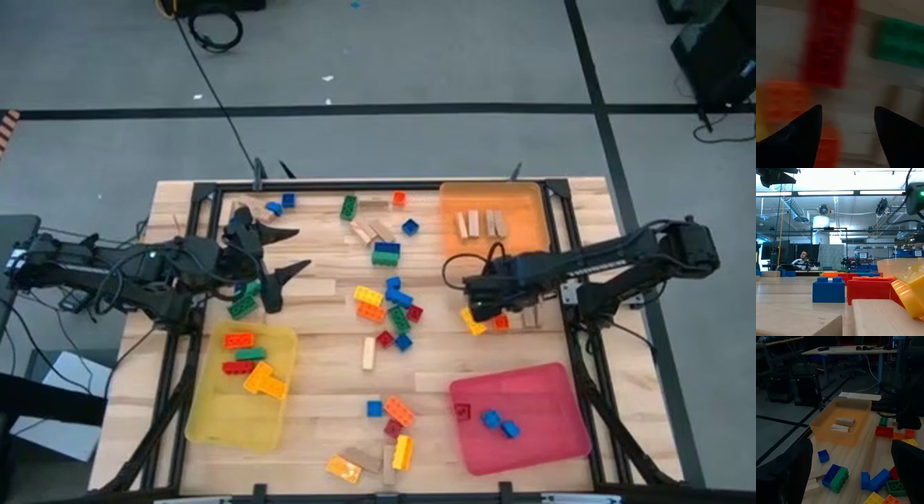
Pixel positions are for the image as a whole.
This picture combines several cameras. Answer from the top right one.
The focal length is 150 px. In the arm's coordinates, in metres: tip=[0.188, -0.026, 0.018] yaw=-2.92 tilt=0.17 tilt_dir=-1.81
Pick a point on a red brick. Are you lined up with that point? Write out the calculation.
Red brick: at (827, 44)
Where the gripper would land: (844, 97)
Offset right in the image ≈ -0.015 m
Offset up in the image ≈ 0.046 m
Image right, in the arm's axes = (cos(yaw), sin(yaw)) = (cos(-2.92), sin(-2.92)) = (-0.976, -0.220)
Image up, in the arm's axes = (-sin(yaw), cos(yaw)) = (0.220, -0.976)
Move = offset right * image right + offset up * image up = -0.015 * (-0.976, -0.220) + 0.046 * (0.220, -0.976) = (0.025, -0.042) m
New position = tip + move = (0.188, -0.026) + (0.025, -0.042) = (0.213, -0.068) m
Distance to move = sqrt(0.025^2 + (-0.042)^2) = 0.049 m
Lined up (within 0.02 m)? 0.049 >= 0.02, so no
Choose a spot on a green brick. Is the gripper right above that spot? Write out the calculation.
Green brick: at (913, 44)
Where the gripper would land: (844, 97)
Offset right in the image ≈ 0.053 m
Offset up in the image ≈ 0.048 m
Image right, in the arm's axes = (cos(yaw), sin(yaw)) = (cos(-2.92), sin(-2.92)) = (-0.976, -0.220)
Image up, in the arm's axes = (-sin(yaw), cos(yaw)) = (0.220, -0.976)
Move = offset right * image right + offset up * image up = 0.053 * (-0.976, -0.220) + 0.048 * (0.220, -0.976) = (-0.041, -0.059) m
New position = tip + move = (0.188, -0.026) + (-0.041, -0.059) = (0.147, -0.085) m
Distance to move = sqrt((-0.041)^2 + (-0.059)^2) = 0.072 m
Lined up (within 0.02 m)? 0.072 >= 0.02, so no
